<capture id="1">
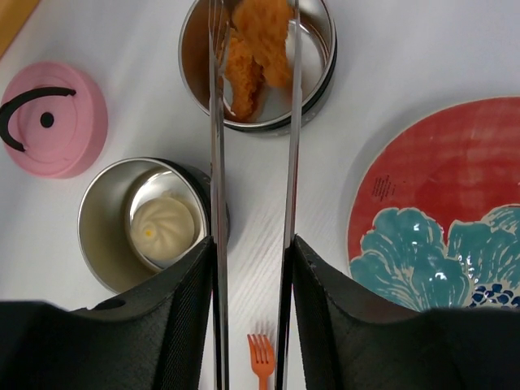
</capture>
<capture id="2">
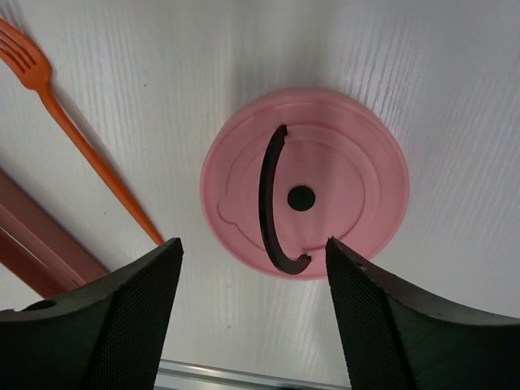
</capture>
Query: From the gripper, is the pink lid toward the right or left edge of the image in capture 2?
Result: Right.
